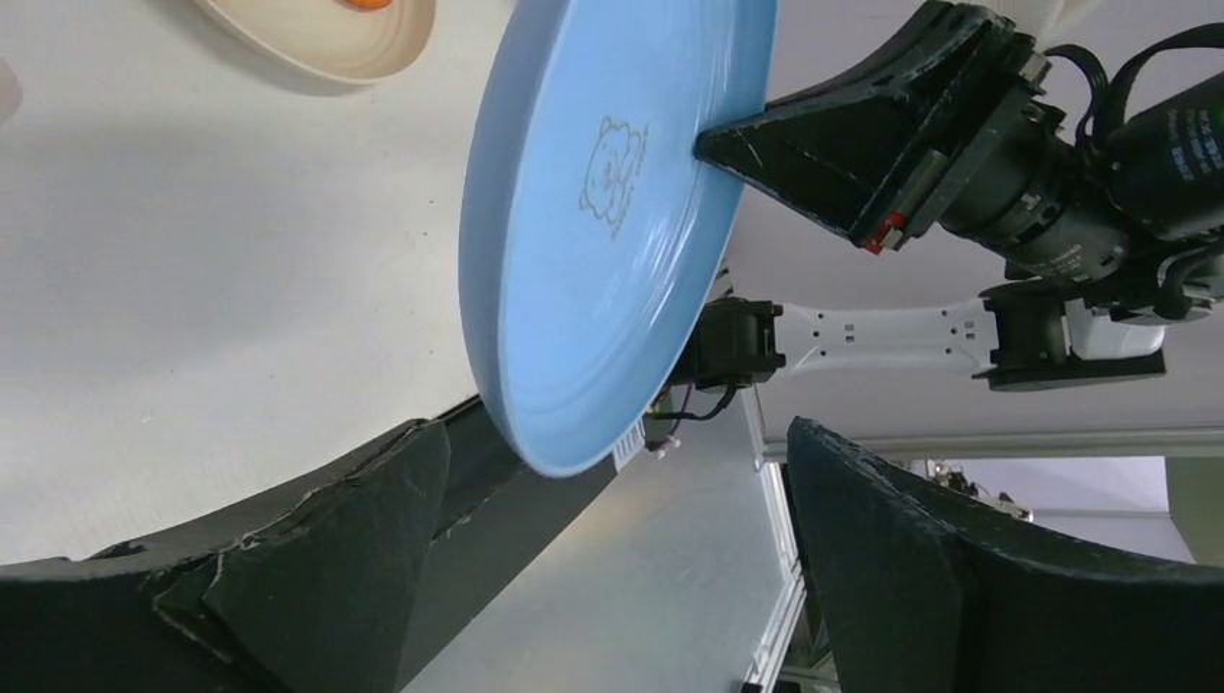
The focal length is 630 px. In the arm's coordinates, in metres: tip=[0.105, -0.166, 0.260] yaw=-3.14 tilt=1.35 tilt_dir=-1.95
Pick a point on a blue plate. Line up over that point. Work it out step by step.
Blue plate: at (596, 208)
Going straight down, the gripper lands at: (146, 465)
Error right in the picture ≈ 0.035 m
Error up in the picture ≈ 0.082 m
Picture right, in the arm's axes = (cos(yaw), sin(yaw)) = (cos(-3.14), sin(-3.14)) = (-1.000, -0.002)
Picture up, in the arm's axes = (-sin(yaw), cos(yaw)) = (0.002, -1.000)
Move = error right × picture right + error up × picture up = 0.035 × (-1.000, -0.002) + 0.082 × (0.002, -1.000) = (-0.035, -0.082) m
Goal = tip + move = (0.105, -0.166) + (-0.035, -0.082) = (0.070, -0.248) m
Length of the move = √((-0.035)² + (-0.082)²) = 0.089 m
Lined up already (within 0.02 m)? 0.089 ≥ 0.02, so no
